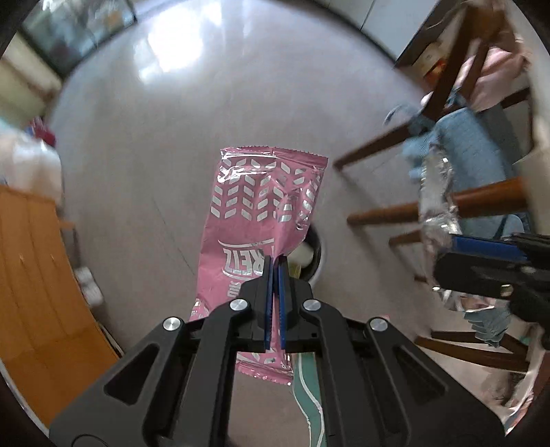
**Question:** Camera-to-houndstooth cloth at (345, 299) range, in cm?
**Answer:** not in frame

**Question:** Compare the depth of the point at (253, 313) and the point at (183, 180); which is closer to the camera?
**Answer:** the point at (253, 313)

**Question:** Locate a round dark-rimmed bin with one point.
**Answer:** (315, 256)

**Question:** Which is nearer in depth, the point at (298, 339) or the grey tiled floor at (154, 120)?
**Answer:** the point at (298, 339)

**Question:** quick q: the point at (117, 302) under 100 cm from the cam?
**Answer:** yes

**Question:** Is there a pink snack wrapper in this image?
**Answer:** yes

